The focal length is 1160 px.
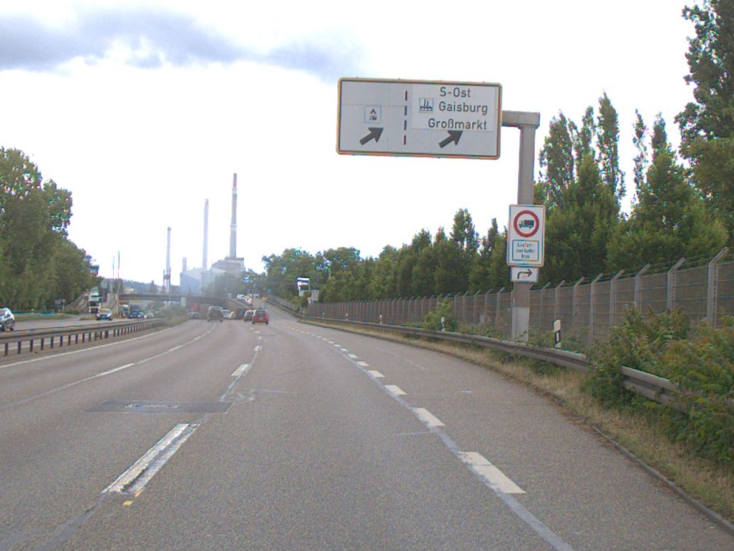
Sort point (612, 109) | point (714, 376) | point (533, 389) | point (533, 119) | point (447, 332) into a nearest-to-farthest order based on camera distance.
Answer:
point (714, 376), point (533, 389), point (533, 119), point (447, 332), point (612, 109)

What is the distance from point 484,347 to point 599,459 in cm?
2769

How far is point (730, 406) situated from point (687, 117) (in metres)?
59.5

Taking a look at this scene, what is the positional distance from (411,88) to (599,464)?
70.7 ft

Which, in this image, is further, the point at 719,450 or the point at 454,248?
the point at 454,248

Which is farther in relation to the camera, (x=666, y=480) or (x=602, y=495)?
(x=666, y=480)

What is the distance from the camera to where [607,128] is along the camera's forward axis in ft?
241

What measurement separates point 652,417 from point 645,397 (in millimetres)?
885

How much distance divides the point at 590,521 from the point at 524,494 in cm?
119

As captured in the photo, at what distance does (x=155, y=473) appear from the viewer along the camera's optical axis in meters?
11.0

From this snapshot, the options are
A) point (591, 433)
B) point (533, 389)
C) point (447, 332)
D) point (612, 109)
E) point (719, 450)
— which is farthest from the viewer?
point (612, 109)

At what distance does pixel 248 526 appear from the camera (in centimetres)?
819

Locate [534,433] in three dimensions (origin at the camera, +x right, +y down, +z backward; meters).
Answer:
(2.13, 1.91, -14.73)

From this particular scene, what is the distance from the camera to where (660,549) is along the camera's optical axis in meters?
7.52

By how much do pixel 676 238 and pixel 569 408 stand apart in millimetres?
16301

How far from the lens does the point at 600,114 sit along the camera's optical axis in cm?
7426

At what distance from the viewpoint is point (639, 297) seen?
20301 millimetres

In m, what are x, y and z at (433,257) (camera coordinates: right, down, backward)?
(4.18, -1.09, -73.25)

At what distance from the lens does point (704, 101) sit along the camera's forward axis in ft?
218

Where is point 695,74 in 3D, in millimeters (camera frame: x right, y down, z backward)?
(19133, -11132, -68039)

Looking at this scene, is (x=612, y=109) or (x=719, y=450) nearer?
(x=719, y=450)

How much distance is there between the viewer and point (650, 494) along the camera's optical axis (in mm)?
9834

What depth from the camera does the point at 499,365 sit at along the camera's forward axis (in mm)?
31288
